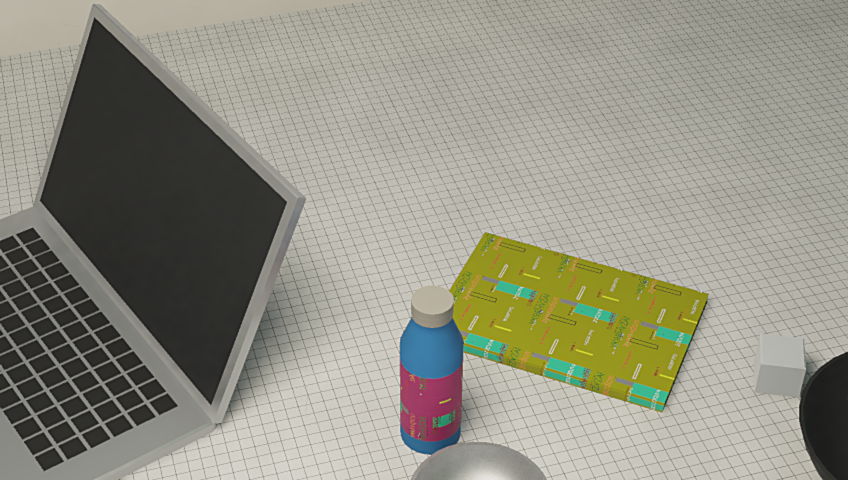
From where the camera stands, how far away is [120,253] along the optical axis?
1.18 metres

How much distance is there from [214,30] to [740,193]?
1.923ft

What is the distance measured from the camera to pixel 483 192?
1.32 m

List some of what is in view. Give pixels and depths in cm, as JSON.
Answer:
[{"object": "book", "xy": [575, 320], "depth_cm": 118.1}, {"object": "block", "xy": [779, 365], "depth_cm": 110.9}]

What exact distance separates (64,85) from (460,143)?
0.41 metres

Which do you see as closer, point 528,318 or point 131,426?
point 131,426

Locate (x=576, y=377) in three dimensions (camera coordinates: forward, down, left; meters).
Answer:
(1.131, 0.109, -0.120)

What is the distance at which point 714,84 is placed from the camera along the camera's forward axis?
1.46 meters

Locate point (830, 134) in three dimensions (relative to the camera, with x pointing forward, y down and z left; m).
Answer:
(1.397, -0.103, -0.396)

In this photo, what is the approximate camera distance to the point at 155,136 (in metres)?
1.14

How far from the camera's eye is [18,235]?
4.111 ft

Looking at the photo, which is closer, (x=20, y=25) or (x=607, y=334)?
(x=607, y=334)

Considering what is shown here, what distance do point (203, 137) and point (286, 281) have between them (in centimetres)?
18.3

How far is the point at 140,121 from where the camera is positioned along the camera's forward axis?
1.16 m

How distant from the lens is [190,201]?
1.11m

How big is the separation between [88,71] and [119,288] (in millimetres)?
189

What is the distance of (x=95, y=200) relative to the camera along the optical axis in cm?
120.9

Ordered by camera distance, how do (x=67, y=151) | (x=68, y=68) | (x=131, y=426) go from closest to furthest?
(x=131, y=426)
(x=67, y=151)
(x=68, y=68)
